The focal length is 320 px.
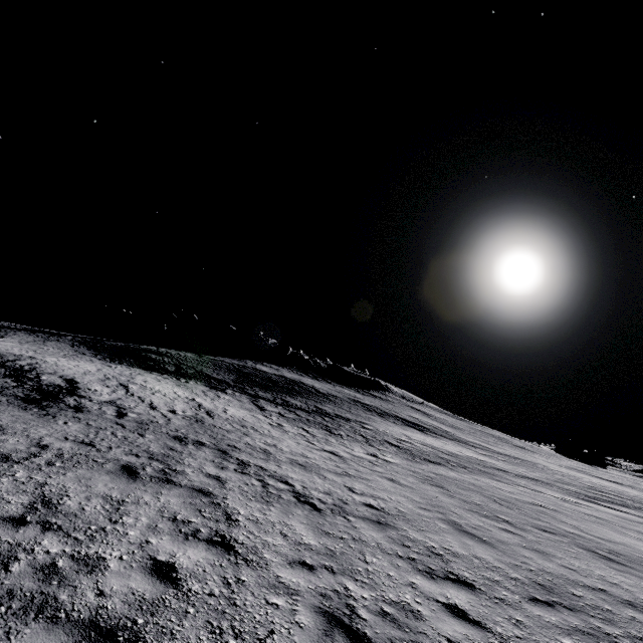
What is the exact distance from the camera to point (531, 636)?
442 centimetres

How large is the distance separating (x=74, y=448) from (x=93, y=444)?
2.18 ft

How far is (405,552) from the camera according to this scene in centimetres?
621

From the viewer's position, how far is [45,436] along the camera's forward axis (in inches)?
332

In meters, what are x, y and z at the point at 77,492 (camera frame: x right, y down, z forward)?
(-4.31, 3.03, 5.69)

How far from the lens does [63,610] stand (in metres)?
3.18

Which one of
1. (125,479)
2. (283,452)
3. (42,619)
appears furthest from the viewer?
(283,452)

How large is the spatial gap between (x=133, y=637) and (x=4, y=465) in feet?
17.4

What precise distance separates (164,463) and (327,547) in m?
4.92

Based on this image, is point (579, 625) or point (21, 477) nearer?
point (579, 625)

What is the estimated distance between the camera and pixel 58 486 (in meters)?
5.76

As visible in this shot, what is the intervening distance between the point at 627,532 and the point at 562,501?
4.30m

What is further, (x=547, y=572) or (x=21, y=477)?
(x=547, y=572)

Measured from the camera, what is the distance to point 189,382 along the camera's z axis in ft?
97.3

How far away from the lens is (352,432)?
23609 millimetres

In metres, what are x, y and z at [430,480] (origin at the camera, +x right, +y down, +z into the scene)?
(4.74, 6.93, 13.99)

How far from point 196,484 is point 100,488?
191 centimetres

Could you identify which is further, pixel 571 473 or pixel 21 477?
pixel 571 473

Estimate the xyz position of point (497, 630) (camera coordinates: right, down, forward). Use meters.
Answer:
(2.40, 4.21, 4.38)

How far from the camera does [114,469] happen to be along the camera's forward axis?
7.14 meters

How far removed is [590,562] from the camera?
7977 mm

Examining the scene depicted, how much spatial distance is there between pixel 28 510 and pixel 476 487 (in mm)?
15962

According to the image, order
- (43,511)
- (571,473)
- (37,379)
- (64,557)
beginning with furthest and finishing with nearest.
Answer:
(571,473) > (37,379) > (43,511) > (64,557)
